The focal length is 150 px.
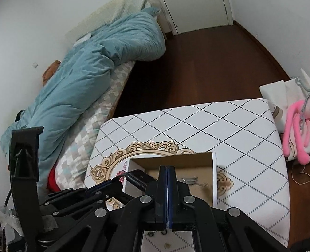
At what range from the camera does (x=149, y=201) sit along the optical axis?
78mm

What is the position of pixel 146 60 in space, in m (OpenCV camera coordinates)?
(-0.070, -0.484, 0.989)

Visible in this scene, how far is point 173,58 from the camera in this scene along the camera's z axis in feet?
4.73

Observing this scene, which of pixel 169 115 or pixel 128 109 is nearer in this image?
pixel 169 115

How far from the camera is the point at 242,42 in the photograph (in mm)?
1178

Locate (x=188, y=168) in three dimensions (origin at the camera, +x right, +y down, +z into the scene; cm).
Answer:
(7.5, 9.5, 30.6)

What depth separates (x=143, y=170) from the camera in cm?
34.6

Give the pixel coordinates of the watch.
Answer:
[139, 177]

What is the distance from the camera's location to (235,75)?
970mm

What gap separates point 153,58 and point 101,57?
0.55 meters

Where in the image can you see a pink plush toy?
(309,114)

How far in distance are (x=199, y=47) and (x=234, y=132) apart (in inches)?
56.52

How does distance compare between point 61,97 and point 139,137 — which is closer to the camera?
point 139,137

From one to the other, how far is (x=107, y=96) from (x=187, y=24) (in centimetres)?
180.6

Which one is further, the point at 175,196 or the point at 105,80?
the point at 105,80

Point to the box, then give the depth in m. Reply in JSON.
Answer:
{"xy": [179, 159], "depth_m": 0.277}

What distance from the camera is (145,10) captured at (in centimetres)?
127.8

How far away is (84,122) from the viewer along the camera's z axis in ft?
1.83

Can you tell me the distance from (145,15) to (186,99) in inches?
39.71

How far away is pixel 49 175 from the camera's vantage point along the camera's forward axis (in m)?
0.43
